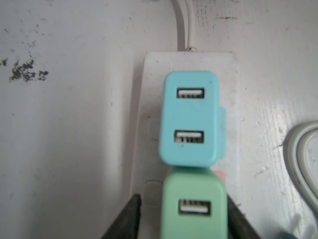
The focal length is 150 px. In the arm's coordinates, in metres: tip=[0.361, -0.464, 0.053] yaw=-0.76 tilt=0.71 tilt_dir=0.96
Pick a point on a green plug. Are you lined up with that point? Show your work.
Green plug: pixel (193, 226)
Where the gripper would land if lowered straight down: (177, 201)
Error right in the image ≈ 0.011 m
Error up in the image ≈ 0.003 m
Image right, in the arm's axes = (cos(yaw), sin(yaw)) = (cos(-0.76), sin(-0.76)) = (0.725, -0.689)
Image up, in the arm's axes = (-sin(yaw), cos(yaw)) = (0.689, 0.725)
Move = error right × image right + error up × image up = 0.011 × (0.725, -0.689) + 0.003 × (0.689, 0.725) = (0.010, -0.005) m
Target = tip + move = (0.361, -0.464) + (0.010, -0.005) = (0.371, -0.469) m
Length of the move = √(0.010² + (-0.005)²) = 0.011 m
Lined up (within 0.02 m)? 0.011 < 0.02, so yes
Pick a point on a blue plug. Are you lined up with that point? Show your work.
Blue plug: pixel (189, 117)
Where the gripper would land if lowered straight down: (177, 201)
Error right in the image ≈ 0.010 m
Error up in the image ≈ 0.041 m
Image right, in the arm's axes = (cos(yaw), sin(yaw)) = (cos(-0.76), sin(-0.76)) = (0.725, -0.689)
Image up, in the arm's axes = (-sin(yaw), cos(yaw)) = (0.689, 0.725)
Move = error right × image right + error up × image up = 0.010 × (0.725, -0.689) + 0.041 × (0.689, 0.725) = (0.035, 0.023) m
Target = tip + move = (0.361, -0.464) + (0.035, 0.023) = (0.396, -0.441) m
Length of the move = √(0.035² + 0.023²) = 0.042 m
Lined up (within 0.02 m)? 0.042 ≥ 0.02, so no
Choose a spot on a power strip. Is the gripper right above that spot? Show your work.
Power strip: pixel (232, 83)
Where the gripper would land if lowered straight down: (177, 201)
Error right in the image ≈ 0.041 m
Error up in the image ≈ 0.075 m
Image right, in the arm's axes = (cos(yaw), sin(yaw)) = (cos(-0.76), sin(-0.76)) = (0.725, -0.689)
Image up, in the arm's axes = (-sin(yaw), cos(yaw)) = (0.689, 0.725)
Move = error right × image right + error up × image up = 0.041 × (0.725, -0.689) + 0.075 × (0.689, 0.725) = (0.081, 0.026) m
Target = tip + move = (0.361, -0.464) + (0.081, 0.026) = (0.442, -0.438) m
Length of the move = √(0.081² + 0.026²) = 0.085 m
Lined up (within 0.02 m)? 0.085 ≥ 0.02, so no
